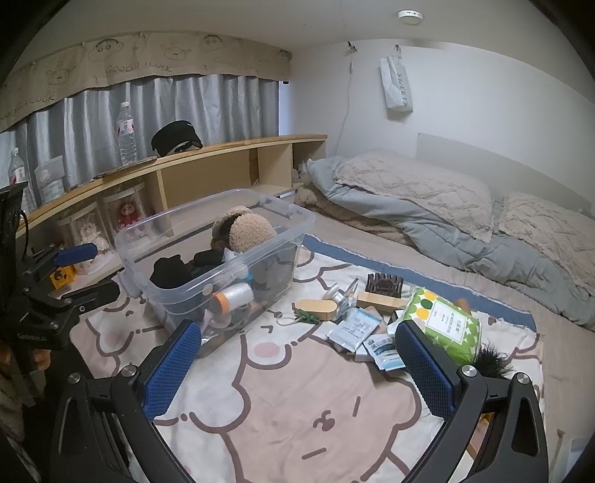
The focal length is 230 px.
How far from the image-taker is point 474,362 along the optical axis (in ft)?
0.891

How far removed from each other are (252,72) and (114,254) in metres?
1.181

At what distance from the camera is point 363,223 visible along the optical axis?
882mm

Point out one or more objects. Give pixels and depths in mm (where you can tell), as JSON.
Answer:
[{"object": "oval wooden box", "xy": [315, 308], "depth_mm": 488}, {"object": "green dotted wipes pack", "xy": [441, 323], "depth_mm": 322}, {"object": "clear plastic bin", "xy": [125, 238]}]

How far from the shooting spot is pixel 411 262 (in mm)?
690

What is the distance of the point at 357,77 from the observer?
3.241ft

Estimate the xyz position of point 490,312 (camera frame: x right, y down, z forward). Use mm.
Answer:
(500, 150, 433)

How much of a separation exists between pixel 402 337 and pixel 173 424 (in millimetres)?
368

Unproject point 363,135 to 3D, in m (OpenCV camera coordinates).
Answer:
(0.364, -0.692, 1.155)

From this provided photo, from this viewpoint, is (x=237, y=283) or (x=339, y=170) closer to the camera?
(x=237, y=283)

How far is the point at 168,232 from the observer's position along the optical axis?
466 millimetres

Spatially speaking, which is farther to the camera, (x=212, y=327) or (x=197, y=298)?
(x=212, y=327)

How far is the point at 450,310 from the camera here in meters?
0.346

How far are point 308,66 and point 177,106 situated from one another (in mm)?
868

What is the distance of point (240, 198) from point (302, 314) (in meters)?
0.349

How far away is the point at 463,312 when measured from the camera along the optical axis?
0.344m

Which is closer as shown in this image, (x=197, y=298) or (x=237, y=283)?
(x=197, y=298)

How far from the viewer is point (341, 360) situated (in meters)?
0.388
